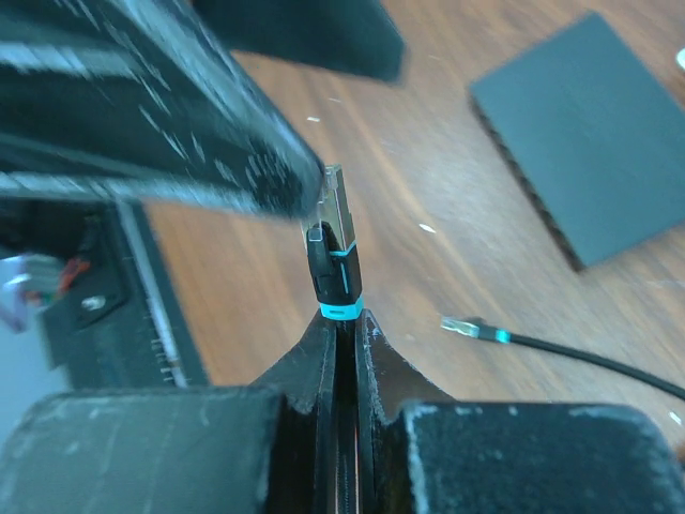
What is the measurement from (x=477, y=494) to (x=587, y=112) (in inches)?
12.45

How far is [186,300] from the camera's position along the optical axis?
394mm

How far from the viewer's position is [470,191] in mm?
322

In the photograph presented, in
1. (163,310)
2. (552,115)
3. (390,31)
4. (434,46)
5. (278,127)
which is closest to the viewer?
(278,127)

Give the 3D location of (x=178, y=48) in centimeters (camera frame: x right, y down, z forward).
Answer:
(-2.6, -3.2, 6.3)

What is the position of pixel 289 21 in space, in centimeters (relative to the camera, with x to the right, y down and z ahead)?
(-1.9, -7.6, 13.1)

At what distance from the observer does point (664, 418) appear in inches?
10.03

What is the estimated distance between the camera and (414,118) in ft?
1.148

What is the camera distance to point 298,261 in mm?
361

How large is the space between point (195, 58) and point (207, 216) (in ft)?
1.182

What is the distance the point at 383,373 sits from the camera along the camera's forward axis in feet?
0.294

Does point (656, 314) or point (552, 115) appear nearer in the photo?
point (656, 314)

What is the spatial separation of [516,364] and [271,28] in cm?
25.3

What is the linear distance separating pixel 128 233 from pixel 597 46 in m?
0.443

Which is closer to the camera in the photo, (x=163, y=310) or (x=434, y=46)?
(x=434, y=46)

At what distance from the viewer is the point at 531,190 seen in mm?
291

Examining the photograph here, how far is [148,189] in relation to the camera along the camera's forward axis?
0.262ft

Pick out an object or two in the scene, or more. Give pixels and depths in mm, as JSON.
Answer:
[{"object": "plug", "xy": [334, 229], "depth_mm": 104}, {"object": "switch", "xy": [588, 140], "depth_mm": 278}, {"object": "wooden table", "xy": [428, 161], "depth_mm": 338}]
